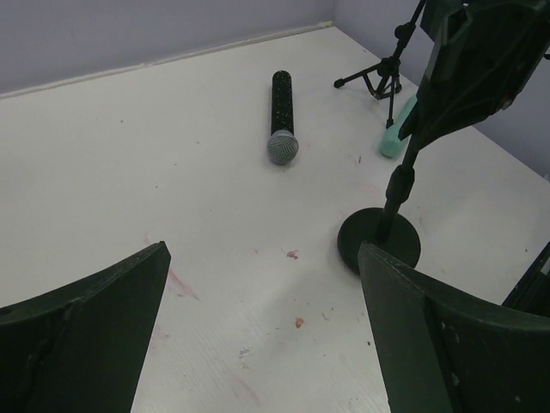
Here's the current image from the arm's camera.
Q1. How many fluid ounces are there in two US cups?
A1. Sixteen fluid ounces

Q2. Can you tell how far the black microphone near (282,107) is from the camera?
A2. 583 millimetres

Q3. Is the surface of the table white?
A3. Yes, the surface of the table is white.

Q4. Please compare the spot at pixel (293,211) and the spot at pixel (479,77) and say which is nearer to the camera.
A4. the spot at pixel (479,77)

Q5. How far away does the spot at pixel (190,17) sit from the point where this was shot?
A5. 656 millimetres

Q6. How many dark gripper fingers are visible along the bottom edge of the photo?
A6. Two gripper fingers

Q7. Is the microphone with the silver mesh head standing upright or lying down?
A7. Lying down

